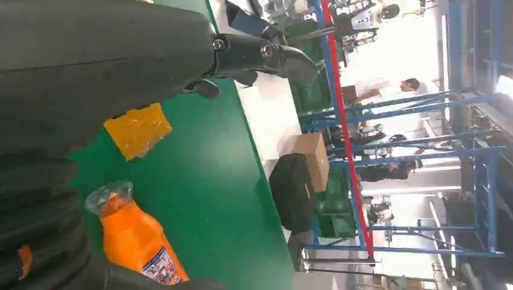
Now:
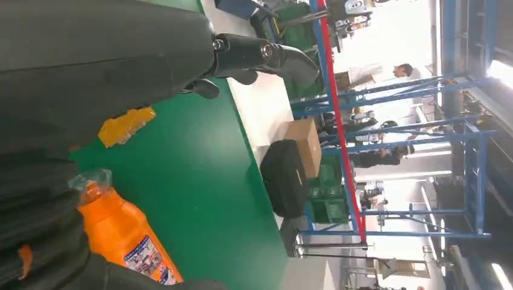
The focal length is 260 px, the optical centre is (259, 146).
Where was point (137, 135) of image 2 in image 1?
[155, 148]
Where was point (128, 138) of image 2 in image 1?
[147, 152]
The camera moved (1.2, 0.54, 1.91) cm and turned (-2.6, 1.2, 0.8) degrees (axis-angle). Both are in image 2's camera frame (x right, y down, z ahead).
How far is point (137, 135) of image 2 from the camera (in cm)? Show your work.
Same point in image 1: (155, 148)
Lens distortion: small
With the camera's turn undone = (155, 148) rotated by (2.6, -1.2, -0.8) degrees = (149, 138)
Shift in x = 149 - 137 = 12 px
Pixels from centre = 149 - 259 = -110 px
Depth = (focal length * move right - pixels from centre * move ahead) / shift = (260 * 1.2 - (-110) * 1.91) / 12 = (312 - (-210.1)) / 12 = 522.1 / 12 = 43.5 cm
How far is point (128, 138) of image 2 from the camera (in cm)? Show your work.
Same point in image 1: (147, 152)
Lens distortion: small
With the camera's turn undone = (147, 152) rotated by (2.6, -1.2, -0.8) degrees = (141, 142)
Shift in x = 141 - 128 = 13 px
Pixels from centre = 141 - 259 = -118 px
Depth = (focal length * move right - pixels from centre * move ahead) / shift = (260 * 1.2 - (-118) * 1.91) / 13 = (312 - (-225.38)) / 13 = 537.38 / 13 = 41.3 cm
